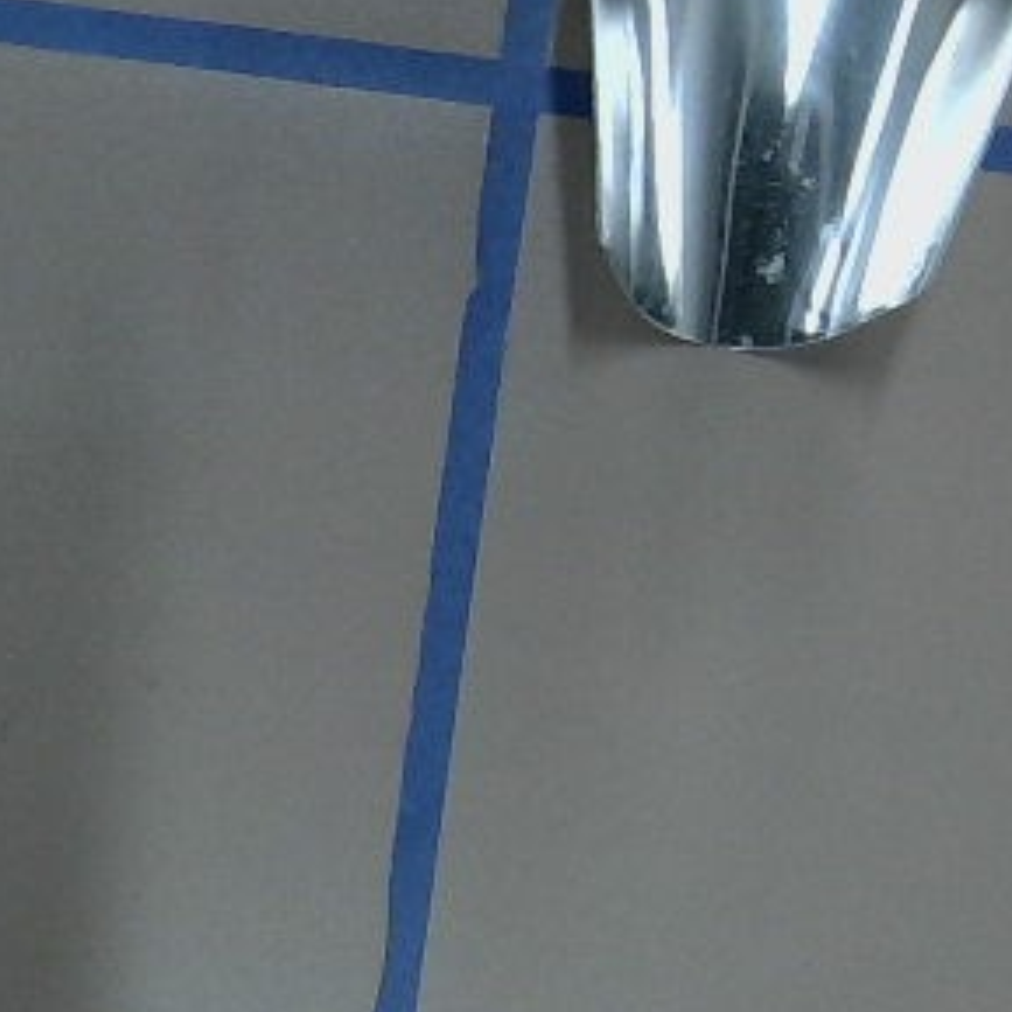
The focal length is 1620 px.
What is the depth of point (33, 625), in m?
0.355
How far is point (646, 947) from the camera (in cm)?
35.9
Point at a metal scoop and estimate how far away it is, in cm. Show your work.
Location: (817, 12)
Edge pixels: (597, 96), (1003, 96)
Apparent size = 1003 - 597 = 406 px
Real size: about 8.0 cm
Distance from the camera = focal length * real size / apparent size = 1620 * 8.0 / 406 = 31.9 cm
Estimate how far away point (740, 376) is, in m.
0.352
